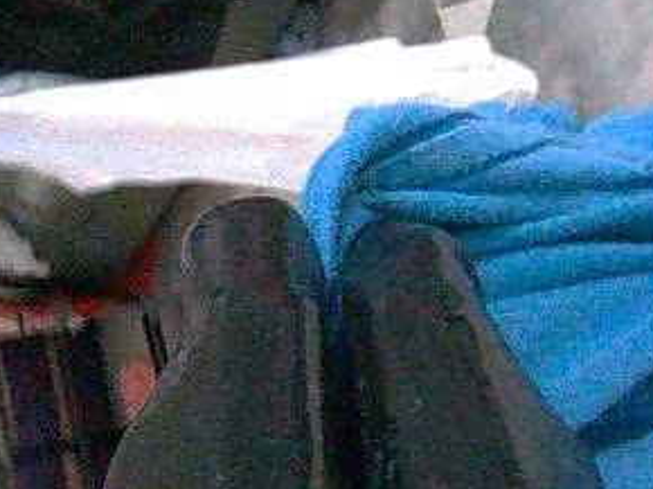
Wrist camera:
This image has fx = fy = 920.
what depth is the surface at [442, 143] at ~10.7 cm
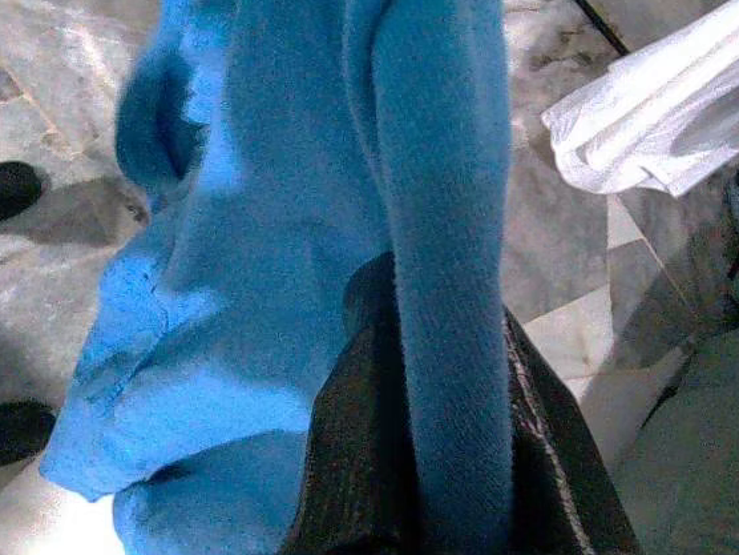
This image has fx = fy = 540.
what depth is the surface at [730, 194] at ~111.8 cm
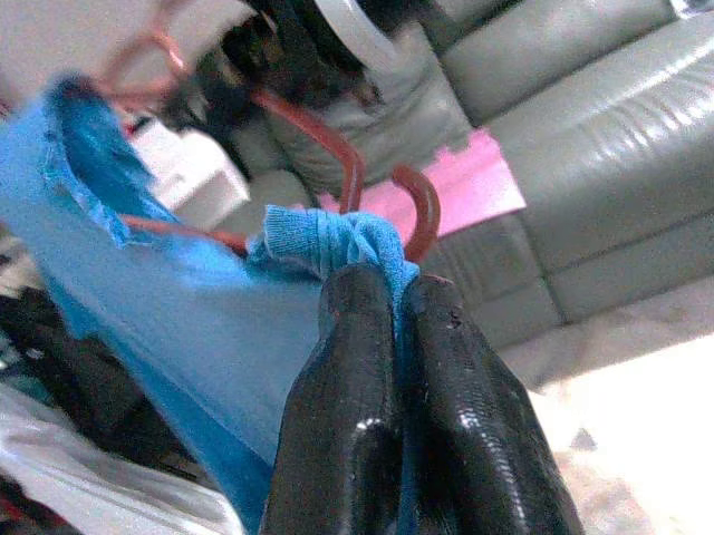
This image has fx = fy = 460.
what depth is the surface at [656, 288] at ~92.0 cm
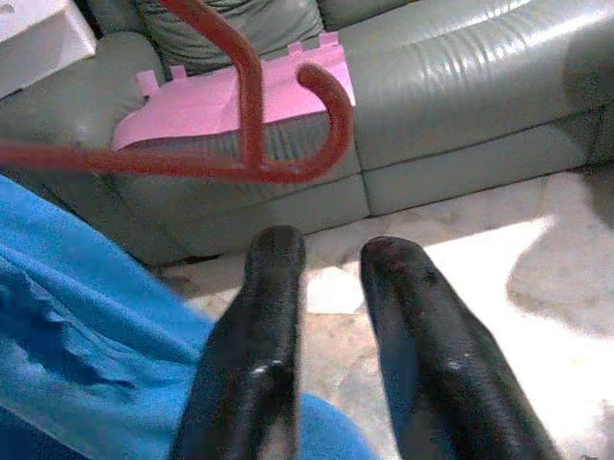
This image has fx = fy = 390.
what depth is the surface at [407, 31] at ~96.5 cm
